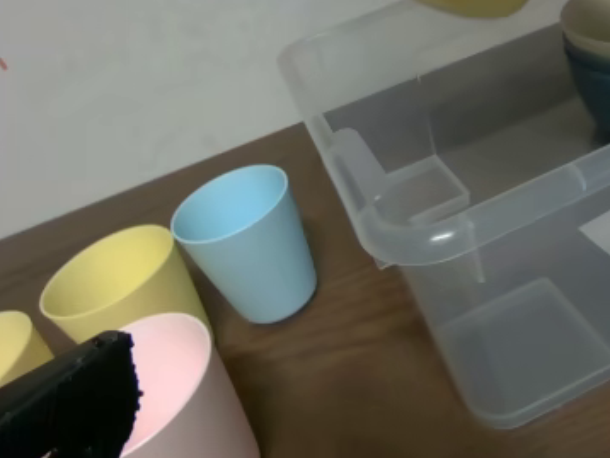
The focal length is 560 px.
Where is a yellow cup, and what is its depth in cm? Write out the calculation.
Pixel: (99, 281)
Edge pixels: (41, 294), (186, 272)
Span in pixels = √((186 - 41)² + (294 - 272)²) = 147 px
Physical span ≈ 8.2 cm
Depth = focal length × physical span / span in pixels = 560 × 8.2 / 147 = 31.2 cm
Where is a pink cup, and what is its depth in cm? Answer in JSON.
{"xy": [189, 431], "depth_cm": 21.7}
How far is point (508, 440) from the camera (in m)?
0.255
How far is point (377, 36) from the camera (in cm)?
41.9
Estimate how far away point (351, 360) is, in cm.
32.1
